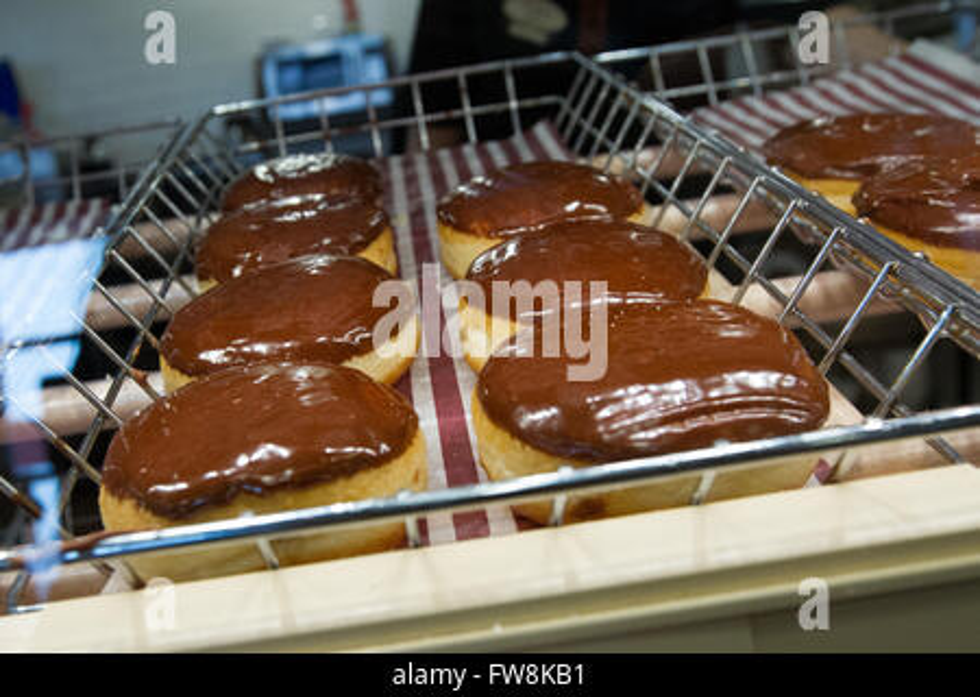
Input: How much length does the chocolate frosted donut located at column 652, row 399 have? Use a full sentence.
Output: The object referred to as the chocolate frosted donut located at column 652, row 399 is roughly 9.0 cm long.
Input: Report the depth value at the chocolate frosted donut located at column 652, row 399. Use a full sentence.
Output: The camera sees the chocolate frosted donut located at column 652, row 399 at a depth of 33.2 cm.
